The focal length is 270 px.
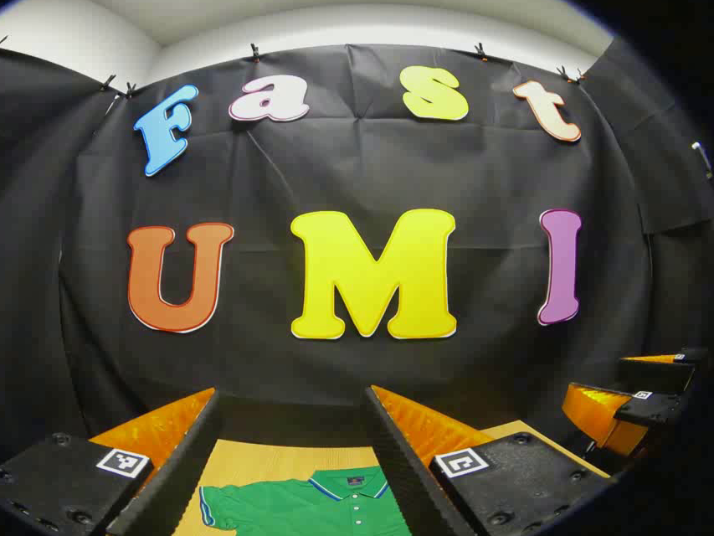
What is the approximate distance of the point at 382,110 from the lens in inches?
21.86

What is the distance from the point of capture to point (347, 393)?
502 millimetres

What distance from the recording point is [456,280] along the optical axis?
0.532 m

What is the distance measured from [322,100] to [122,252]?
2.195 feet

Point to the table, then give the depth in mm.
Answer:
(258, 465), 394 mm

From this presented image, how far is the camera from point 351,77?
1.820 feet

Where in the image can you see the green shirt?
(308, 519)

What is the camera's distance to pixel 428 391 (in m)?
0.518

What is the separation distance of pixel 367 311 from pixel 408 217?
227mm

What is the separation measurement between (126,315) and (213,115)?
25.00 inches

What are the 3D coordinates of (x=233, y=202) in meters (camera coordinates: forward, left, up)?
(0.528, 0.267, 0.168)

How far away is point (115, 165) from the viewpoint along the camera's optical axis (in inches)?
17.68

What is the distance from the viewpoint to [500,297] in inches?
21.25

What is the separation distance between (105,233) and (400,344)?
0.754 meters

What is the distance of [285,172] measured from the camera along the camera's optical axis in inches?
21.44

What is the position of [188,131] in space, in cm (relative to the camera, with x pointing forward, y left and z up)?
(51.5, 41.7, 41.6)
